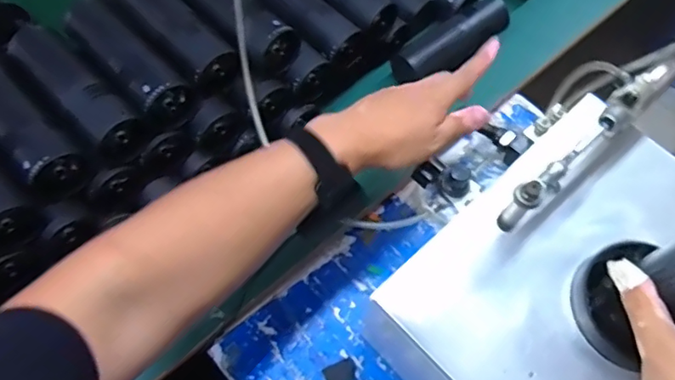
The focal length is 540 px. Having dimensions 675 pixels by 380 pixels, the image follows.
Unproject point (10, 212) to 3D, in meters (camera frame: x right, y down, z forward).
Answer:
(-0.275, 0.020, 0.464)

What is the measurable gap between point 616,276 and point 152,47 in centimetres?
46.8

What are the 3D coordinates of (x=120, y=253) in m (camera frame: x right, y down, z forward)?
(-0.141, 0.042, 0.357)

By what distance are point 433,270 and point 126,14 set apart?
0.404 meters

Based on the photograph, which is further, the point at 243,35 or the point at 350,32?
the point at 350,32

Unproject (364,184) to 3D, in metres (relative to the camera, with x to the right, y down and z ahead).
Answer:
(0.032, -0.006, 0.632)

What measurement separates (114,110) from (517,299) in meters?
0.391

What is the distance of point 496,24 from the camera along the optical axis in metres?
0.708

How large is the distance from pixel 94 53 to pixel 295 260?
0.291 m

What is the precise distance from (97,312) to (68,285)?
24 mm

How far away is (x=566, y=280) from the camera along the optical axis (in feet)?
1.434

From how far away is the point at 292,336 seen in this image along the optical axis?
1.898ft

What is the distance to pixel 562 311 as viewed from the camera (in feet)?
1.404

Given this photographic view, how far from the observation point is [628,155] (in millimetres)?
487

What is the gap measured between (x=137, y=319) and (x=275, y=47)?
0.322 metres

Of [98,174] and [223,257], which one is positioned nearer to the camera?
[223,257]

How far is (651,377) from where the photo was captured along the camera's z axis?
1.123 feet

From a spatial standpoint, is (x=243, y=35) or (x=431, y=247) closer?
(x=431, y=247)

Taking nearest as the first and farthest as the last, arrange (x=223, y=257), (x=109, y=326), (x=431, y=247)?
(x=109, y=326) < (x=223, y=257) < (x=431, y=247)

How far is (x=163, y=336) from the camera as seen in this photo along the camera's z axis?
0.375 metres

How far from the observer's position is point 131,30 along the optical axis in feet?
1.837

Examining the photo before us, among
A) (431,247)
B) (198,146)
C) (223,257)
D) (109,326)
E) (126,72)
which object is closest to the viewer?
(109,326)

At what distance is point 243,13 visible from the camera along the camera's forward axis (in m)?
0.548
